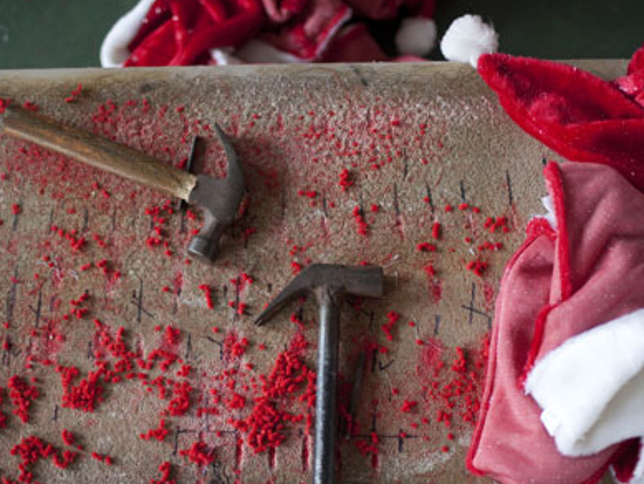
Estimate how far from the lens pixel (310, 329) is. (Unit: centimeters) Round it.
72 cm.
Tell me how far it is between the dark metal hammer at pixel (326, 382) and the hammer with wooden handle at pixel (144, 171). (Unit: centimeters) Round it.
26 cm.
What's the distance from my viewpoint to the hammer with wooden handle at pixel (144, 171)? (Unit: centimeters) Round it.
72 cm.
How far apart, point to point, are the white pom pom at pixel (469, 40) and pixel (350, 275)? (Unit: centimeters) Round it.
27 cm.
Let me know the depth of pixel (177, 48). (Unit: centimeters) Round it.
92 cm.
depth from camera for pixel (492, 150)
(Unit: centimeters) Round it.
75 cm.
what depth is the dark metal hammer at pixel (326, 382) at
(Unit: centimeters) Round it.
68 cm.
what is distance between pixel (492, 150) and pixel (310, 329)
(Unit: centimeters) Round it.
25 cm.
